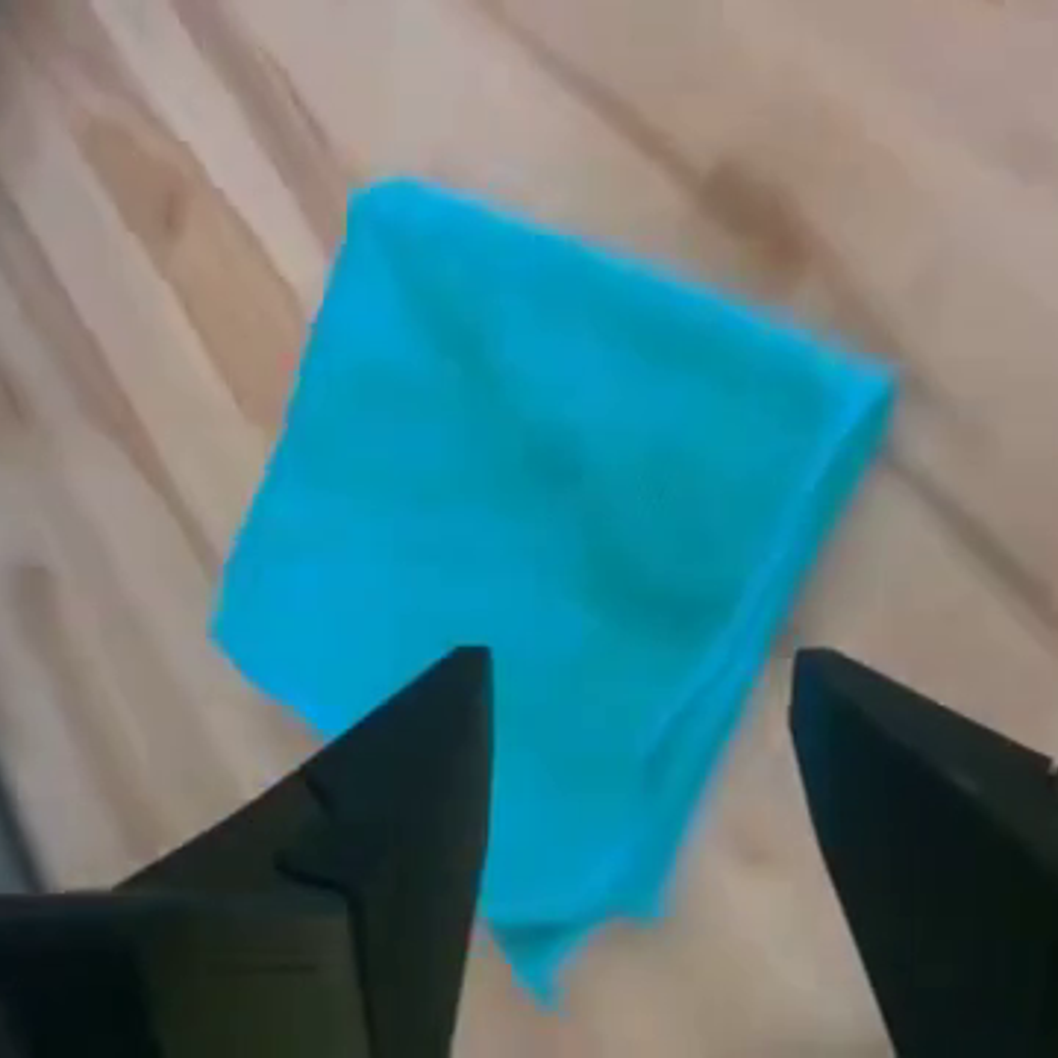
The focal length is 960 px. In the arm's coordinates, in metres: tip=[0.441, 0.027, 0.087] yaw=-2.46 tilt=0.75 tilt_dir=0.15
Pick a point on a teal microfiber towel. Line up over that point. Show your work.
Teal microfiber towel: pixel (577, 445)
Going straight down, the gripper lands at: (935, 620)
Offset right in the image ≈ -0.077 m
Offset up in the image ≈ 0.035 m
Image right, in the arm's axes = (cos(yaw), sin(yaw)) = (cos(-2.46), sin(-2.46)) = (-0.777, -0.630)
Image up, in the arm's axes = (-sin(yaw), cos(yaw)) = (0.630, -0.777)
Move = offset right × image right + offset up × image up = -0.077 × (-0.777, -0.630) + 0.035 × (0.630, -0.777) = (0.082, 0.021) m
New position = tip + move = (0.441, 0.027) + (0.082, 0.021) = (0.523, 0.048) m
Distance to move = √(0.082² + 0.021²) = 0.085 m
Lined up before the move (within 0.02 m)? 0.085 ≥ 0.02, so no
